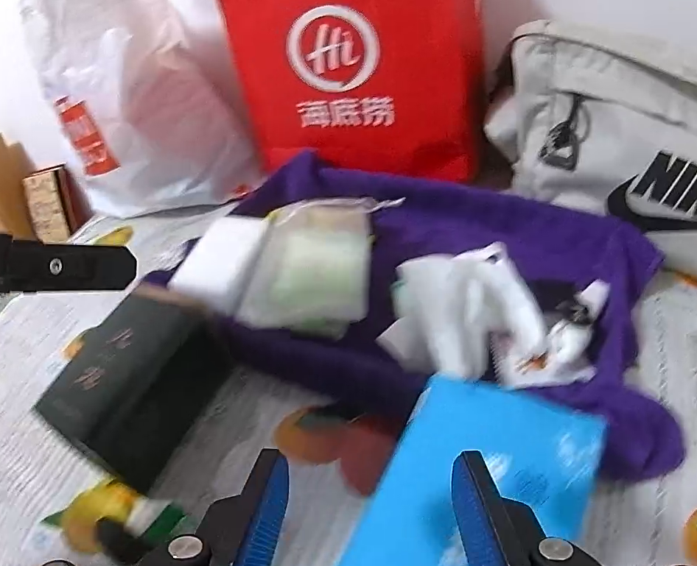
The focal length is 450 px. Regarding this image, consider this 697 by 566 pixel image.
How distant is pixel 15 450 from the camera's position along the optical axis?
27.9cm

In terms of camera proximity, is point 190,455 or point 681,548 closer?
point 681,548

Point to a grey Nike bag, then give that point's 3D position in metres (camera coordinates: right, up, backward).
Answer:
(677, 170), at (0.246, 0.096, -0.272)

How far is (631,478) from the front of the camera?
0.19 metres

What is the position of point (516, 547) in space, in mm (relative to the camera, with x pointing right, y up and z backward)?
(32, -49, -70)

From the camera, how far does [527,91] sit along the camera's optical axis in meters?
0.34

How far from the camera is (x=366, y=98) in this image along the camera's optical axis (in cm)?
39.6

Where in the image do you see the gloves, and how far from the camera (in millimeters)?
(466,302), 245 millimeters

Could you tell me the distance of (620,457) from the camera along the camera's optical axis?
0.19 metres

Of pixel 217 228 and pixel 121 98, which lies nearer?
pixel 217 228

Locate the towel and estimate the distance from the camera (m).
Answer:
(583,257), 0.323 m

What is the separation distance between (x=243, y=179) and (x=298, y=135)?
0.307 feet

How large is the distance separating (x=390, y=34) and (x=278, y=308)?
250 millimetres

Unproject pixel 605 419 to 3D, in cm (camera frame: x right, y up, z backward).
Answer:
(12.9, -6.6, -19.4)

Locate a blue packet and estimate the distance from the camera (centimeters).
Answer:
[435,545], 14.5 centimeters

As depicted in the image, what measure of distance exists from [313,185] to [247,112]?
0.15 m

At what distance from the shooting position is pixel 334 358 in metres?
0.25

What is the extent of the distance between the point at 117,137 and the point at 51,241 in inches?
23.68

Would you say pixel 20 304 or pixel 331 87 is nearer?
pixel 331 87

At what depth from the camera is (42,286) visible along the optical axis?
0.14 metres

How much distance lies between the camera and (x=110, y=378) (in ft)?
0.77
